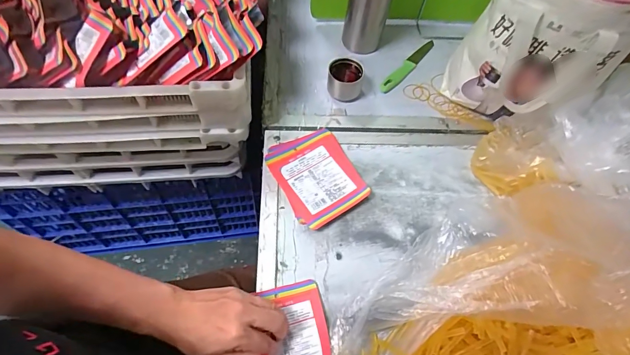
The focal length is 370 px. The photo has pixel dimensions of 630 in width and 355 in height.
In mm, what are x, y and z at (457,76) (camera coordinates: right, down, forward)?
(249, -177, 646)

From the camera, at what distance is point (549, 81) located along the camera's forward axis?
0.52 meters

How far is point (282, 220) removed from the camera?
0.55 meters

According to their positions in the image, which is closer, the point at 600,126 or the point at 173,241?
the point at 600,126

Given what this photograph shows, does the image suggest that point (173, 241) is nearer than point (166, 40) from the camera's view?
No

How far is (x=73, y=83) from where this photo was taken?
1.651 feet

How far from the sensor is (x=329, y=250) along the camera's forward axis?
1.750ft

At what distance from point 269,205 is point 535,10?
43.2 centimetres

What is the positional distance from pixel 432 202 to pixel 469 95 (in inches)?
7.89

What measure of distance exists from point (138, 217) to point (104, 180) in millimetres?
258

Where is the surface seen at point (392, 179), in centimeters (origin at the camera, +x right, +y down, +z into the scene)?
(12.5, 0.4, 59.5)

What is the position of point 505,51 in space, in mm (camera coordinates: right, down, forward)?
(271, -180, 526)

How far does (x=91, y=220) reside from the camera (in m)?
0.94

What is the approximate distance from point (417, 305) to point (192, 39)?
0.47 metres

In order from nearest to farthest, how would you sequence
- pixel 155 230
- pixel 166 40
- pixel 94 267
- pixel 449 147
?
pixel 94 267
pixel 166 40
pixel 449 147
pixel 155 230

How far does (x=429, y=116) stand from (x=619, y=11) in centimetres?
28.8

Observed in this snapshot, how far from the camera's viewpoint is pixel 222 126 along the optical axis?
598 millimetres

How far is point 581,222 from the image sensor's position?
478 mm

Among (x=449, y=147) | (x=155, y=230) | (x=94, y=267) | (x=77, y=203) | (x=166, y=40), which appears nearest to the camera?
(x=94, y=267)

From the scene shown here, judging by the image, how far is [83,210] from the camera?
2.939 feet

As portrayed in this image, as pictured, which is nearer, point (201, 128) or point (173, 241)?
point (201, 128)

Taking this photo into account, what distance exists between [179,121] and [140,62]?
102 mm

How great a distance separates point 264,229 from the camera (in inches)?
21.29
